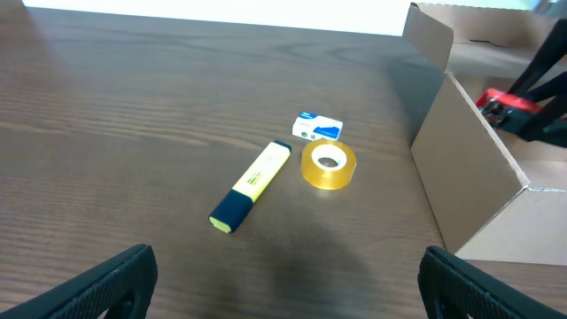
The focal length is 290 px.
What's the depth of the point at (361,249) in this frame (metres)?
0.245 m
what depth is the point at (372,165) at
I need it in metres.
0.315 m
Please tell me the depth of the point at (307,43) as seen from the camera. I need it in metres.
0.516 m
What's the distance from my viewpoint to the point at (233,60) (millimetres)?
459 mm
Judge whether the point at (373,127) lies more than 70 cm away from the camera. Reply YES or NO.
NO
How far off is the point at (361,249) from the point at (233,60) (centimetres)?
35.0 cm
